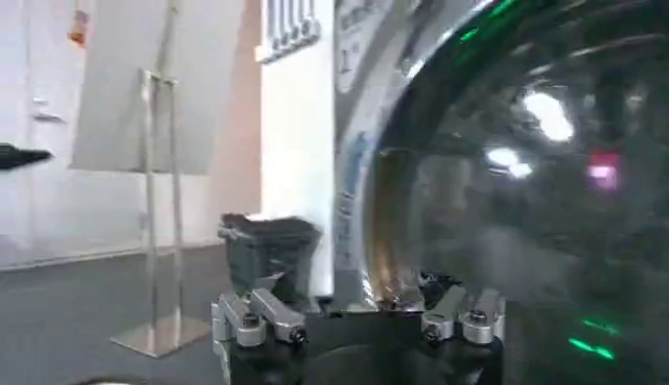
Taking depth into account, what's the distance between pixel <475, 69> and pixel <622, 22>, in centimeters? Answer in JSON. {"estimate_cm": 12.6}
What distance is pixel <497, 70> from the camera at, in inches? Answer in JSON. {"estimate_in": 14.4}
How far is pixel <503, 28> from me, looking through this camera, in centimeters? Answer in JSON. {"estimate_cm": 33.9}
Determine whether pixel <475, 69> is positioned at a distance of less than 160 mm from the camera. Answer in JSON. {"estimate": false}
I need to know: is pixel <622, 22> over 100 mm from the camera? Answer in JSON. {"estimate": true}
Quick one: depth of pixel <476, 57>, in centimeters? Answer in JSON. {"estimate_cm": 36.7}
